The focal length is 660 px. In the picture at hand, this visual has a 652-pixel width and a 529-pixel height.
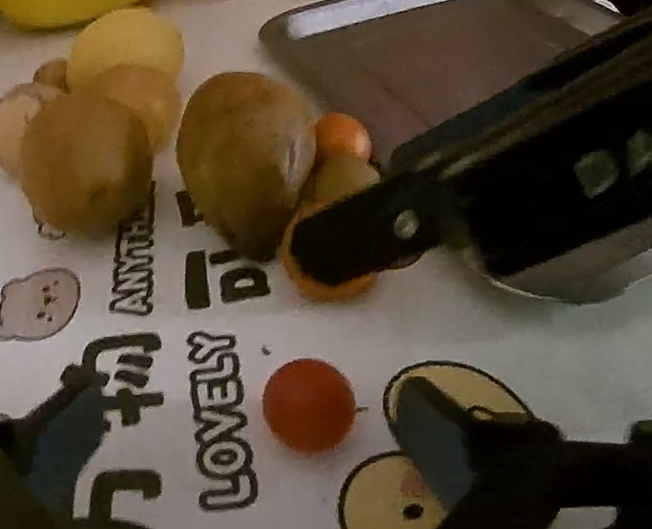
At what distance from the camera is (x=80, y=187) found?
0.220m

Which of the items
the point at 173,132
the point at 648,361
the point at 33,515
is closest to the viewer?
the point at 33,515

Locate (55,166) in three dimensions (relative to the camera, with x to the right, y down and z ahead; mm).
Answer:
(-98, -35, 220)

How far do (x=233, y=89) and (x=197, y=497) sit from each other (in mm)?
145

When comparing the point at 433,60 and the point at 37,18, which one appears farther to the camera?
the point at 37,18

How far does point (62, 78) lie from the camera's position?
340mm

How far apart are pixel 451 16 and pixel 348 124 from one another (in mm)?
198

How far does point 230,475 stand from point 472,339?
0.084 m

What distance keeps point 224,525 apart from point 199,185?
0.120m

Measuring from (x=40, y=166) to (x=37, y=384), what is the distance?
0.273 feet

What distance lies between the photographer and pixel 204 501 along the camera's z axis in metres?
0.157

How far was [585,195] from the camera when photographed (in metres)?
0.096

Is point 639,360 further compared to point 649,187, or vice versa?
point 639,360

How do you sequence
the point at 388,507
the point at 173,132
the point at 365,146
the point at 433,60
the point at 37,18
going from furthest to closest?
the point at 37,18 > the point at 433,60 > the point at 173,132 > the point at 365,146 > the point at 388,507

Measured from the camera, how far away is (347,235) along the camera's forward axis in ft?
0.418

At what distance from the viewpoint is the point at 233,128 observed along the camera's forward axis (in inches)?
8.77

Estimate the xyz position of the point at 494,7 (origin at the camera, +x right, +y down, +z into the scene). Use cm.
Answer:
(11.9, -17.2, 41.0)

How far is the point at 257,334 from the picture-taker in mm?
203

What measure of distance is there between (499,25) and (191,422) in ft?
1.061

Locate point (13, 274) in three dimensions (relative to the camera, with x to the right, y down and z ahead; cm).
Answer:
(-12.0, 0.5, 23.0)

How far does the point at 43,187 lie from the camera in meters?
0.221

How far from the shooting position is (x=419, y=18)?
0.406 meters

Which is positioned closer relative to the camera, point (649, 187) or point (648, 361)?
point (649, 187)
